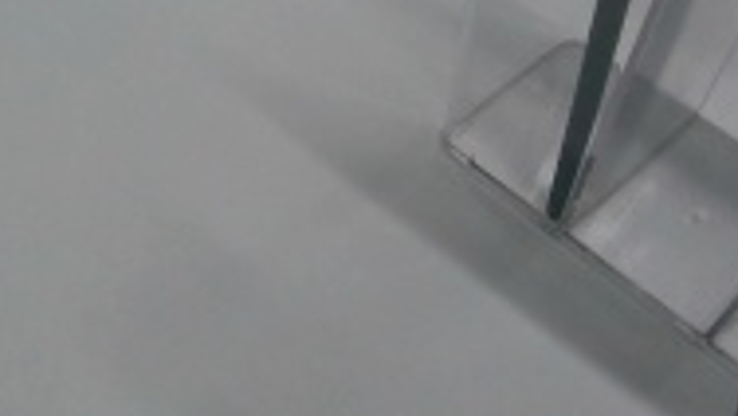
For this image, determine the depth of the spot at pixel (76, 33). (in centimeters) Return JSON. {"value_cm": 26.1}
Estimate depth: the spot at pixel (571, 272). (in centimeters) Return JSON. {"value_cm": 22.0}
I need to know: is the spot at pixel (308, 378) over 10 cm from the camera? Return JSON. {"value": true}
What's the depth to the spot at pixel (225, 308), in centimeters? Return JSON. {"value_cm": 20.8}
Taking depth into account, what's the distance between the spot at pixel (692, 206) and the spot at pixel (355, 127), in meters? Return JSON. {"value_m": 0.089}
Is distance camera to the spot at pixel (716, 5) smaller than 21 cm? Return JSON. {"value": true}
